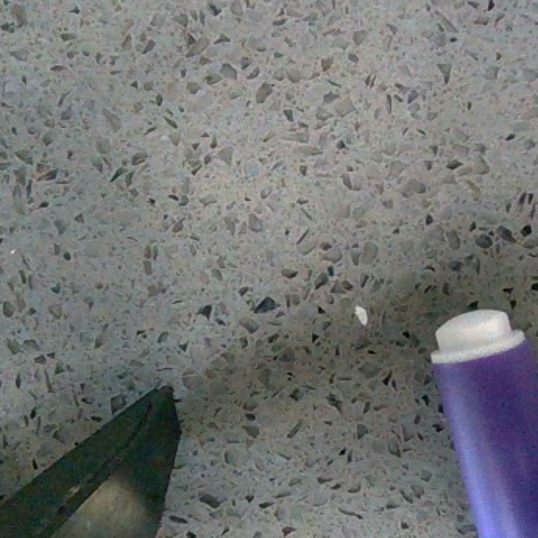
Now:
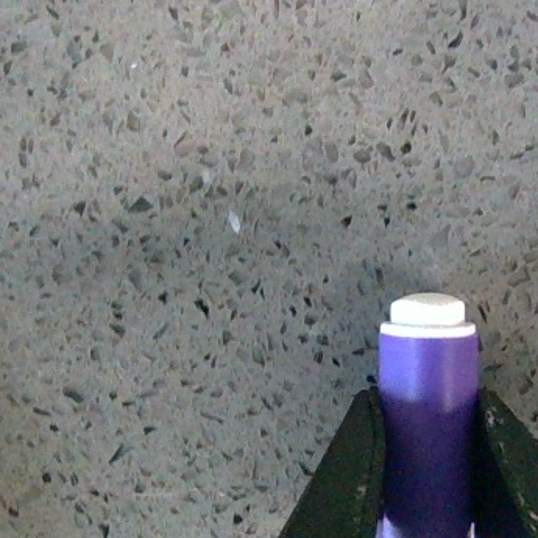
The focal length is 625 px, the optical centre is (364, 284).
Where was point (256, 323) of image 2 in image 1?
[390, 414]
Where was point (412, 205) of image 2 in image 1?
[537, 286]
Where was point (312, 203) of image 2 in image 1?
[438, 291]
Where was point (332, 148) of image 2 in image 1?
[454, 236]
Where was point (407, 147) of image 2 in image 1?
[527, 229]
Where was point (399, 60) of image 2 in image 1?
[513, 144]
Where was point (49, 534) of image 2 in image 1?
out of view
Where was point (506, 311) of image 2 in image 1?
out of view
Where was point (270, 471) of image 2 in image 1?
out of view
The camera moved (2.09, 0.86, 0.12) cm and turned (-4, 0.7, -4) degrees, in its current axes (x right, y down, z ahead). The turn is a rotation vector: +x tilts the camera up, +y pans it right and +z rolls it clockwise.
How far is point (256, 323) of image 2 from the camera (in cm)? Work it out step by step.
Match in image 1: (390, 414)
Lens distortion: small
Corrected for the turn = (390, 414) rotated by (4, -0.7, 4) degrees = (375, 370)
Parallax in x = 375 - 256 = 119 px
Pixels from centre = 375 - 364 = 11 px
Depth = (focal length * move right - pixels from centre * move ahead) / parallax = (625 * 2.09 - 11 * 0.12) / 119 = (1306.25 - 1.32) / 119 = 1304.93 / 119 = 11.0 cm
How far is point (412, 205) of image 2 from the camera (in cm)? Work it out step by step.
Match in image 1: (537, 286)
Lens distortion: small
Corrected for the turn = (537, 286) rotated by (4, -0.7, 4) degrees = (530, 254)
Parallax in x = 530 - 412 = 118 px
Pixels from centre = 530 - 364 = 166 px
Depth = (focal length * move right - pixels from centre * move ahead) / parallax = (625 * 2.09 - 166 * 0.12) / 118 = (1306.25 - 19.92) / 118 = 1286.33 / 118 = 10.9 cm
